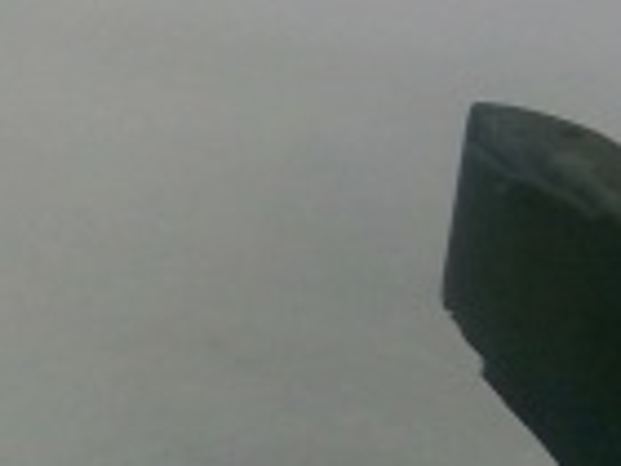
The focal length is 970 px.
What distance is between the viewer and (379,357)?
0.157 metres

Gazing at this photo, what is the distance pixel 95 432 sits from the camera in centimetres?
14.6

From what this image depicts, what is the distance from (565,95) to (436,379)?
0.199ft

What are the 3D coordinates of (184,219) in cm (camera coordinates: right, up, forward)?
(-2.2, 0.2, 16.5)

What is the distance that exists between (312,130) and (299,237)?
0.022 meters

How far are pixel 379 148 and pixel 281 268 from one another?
0.030 metres

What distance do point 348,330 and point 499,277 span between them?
0.205 ft

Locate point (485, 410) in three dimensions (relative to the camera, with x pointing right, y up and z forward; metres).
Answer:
(0.025, -0.026, 0.155)

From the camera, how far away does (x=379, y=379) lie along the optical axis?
155 mm

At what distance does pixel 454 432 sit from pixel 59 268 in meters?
0.066

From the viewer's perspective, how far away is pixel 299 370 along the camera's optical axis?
154 millimetres

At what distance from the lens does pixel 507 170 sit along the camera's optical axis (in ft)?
0.313

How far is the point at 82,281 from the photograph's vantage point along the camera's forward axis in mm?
157

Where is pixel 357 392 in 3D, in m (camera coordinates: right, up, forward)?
(0.006, -0.024, 0.154)

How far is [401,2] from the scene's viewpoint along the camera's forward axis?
0.193 meters

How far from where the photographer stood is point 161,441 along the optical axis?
0.146 meters

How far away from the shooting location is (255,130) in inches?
6.90
